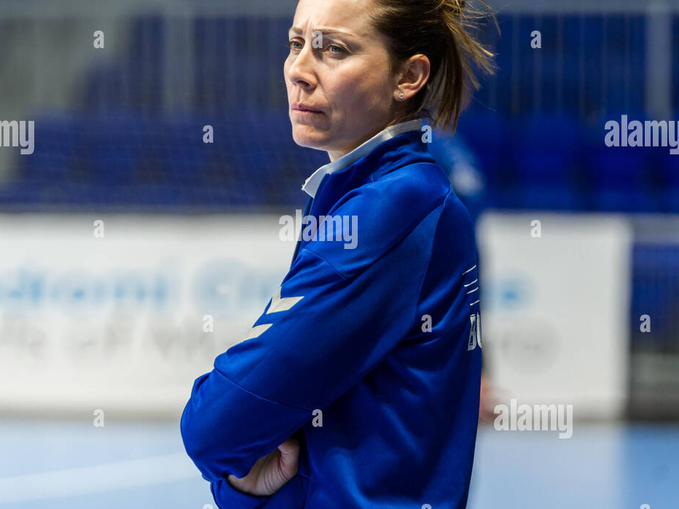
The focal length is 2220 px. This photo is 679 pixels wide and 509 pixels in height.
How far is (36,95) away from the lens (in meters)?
18.7

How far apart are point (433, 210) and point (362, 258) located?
0.17 m

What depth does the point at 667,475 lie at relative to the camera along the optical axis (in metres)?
12.0

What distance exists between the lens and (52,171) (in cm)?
1744

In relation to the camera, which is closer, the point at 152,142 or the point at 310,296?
the point at 310,296

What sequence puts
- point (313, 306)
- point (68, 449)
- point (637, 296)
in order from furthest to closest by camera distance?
1. point (637, 296)
2. point (68, 449)
3. point (313, 306)

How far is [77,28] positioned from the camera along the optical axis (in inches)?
735

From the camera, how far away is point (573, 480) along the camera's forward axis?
11.7 meters

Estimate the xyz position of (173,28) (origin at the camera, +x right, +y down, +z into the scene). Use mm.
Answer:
(-1312, -1793, 17543)

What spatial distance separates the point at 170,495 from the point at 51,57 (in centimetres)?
823

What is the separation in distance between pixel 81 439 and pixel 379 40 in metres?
10.6

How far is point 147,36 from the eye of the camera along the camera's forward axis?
17728mm

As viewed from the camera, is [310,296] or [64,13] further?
[64,13]

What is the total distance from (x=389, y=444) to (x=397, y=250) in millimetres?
269

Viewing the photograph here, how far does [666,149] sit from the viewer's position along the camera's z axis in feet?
61.8

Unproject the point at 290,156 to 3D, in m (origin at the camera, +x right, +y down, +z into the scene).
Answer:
(-0.38, -0.77, 17.33)

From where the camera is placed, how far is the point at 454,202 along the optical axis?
3.11m

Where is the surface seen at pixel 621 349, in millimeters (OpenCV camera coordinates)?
(1873, 630, 14766)

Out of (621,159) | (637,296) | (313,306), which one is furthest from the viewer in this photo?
(621,159)

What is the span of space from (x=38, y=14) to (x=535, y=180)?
170 inches

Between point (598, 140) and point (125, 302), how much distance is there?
5.36 meters

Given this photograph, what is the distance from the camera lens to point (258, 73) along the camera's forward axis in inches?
691
